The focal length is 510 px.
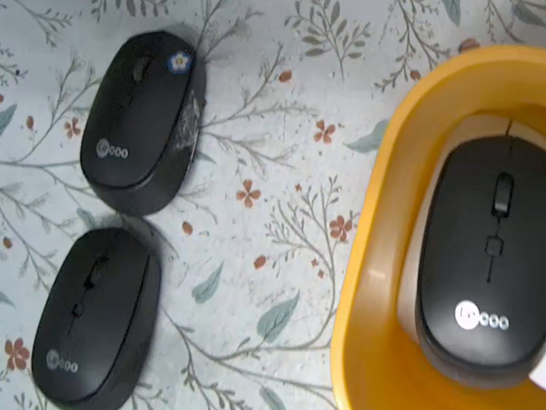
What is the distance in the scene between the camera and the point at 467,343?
190 millimetres

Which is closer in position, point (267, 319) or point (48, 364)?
point (267, 319)

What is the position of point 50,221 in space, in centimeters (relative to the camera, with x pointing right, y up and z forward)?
(-12.9, -0.8, 37.9)

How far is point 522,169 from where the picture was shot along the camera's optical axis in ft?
0.62

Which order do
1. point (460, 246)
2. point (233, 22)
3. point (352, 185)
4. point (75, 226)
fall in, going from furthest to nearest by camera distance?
point (75, 226) > point (233, 22) > point (352, 185) > point (460, 246)

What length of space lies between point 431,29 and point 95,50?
0.22 metres

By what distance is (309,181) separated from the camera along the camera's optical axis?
29.2 centimetres

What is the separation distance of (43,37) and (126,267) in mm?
164

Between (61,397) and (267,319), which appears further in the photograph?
(61,397)

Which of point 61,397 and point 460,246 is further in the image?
point 61,397

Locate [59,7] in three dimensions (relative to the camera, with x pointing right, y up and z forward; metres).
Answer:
(-0.129, 0.121, 0.385)

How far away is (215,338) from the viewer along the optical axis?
0.32 metres

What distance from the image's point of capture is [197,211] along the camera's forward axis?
327 millimetres

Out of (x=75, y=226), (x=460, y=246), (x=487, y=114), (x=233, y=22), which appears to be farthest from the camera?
(x=75, y=226)

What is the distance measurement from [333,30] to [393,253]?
0.427 ft

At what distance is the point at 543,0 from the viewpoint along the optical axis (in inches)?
9.01

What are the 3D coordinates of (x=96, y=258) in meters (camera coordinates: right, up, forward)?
(-0.090, -0.026, 0.332)

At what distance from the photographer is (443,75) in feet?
0.62

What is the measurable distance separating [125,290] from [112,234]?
0.110 ft

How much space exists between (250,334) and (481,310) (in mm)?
151

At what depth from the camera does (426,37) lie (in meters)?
0.26

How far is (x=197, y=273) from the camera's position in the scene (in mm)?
325

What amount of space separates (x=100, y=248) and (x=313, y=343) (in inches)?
5.17
